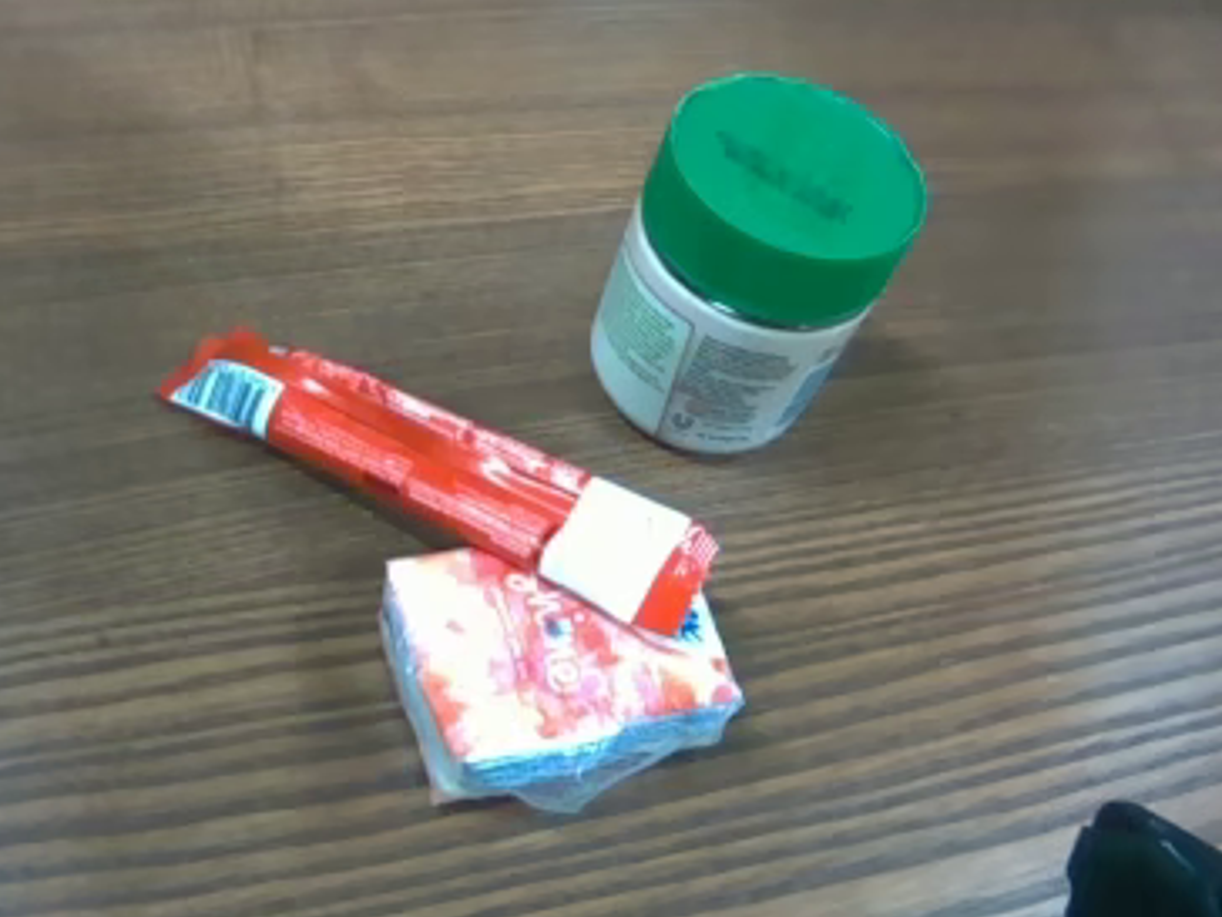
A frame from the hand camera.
<question>In a mirror-image copy of the picture, is the red-and-white packet at pixel (528, 508) farther left than the green-lidded jar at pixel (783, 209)?
a: yes
b: no</question>
<answer>b</answer>
<question>To push the green-lidded jar away from the red-and-white packet at pixel (528, 508), which side of the green-lidded jar does my hand go on, right or left, from the camera's view?
a: right
b: left</question>
<answer>b</answer>
<question>Measuring distance in pixels from the image's bottom edge, which of the red-and-white packet at pixel (528, 508) or the green-lidded jar is closer?
a: the green-lidded jar
b: the red-and-white packet</question>
<answer>b</answer>
